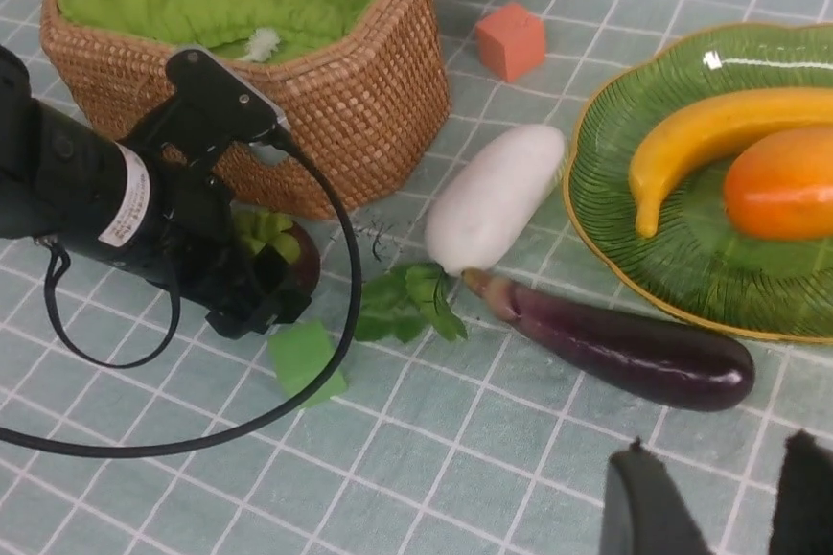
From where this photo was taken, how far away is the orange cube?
63.4 cm.
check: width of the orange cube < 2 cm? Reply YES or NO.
NO.
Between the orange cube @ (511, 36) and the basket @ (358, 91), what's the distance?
16.4 cm.
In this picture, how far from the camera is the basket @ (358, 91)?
53.0 cm.
